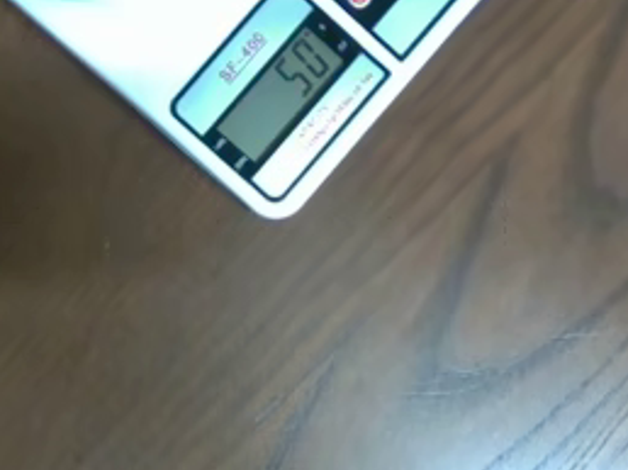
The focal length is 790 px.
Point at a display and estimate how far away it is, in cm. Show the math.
Pixel: (300, 74)
Endpoints: (233, 146), (325, 45)
Apparent span = √((325 - 233)² + (146 - 45)²) = 137 px
True span ≈ 5.2 cm
Distance = focal length · true span / apparent span = 790 · 5.2 / 137 = 30.0 cm
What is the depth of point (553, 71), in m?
0.316
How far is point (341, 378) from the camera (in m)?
0.311
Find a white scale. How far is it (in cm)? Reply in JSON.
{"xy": [256, 13], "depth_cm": 29.6}
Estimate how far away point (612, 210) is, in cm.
31.4
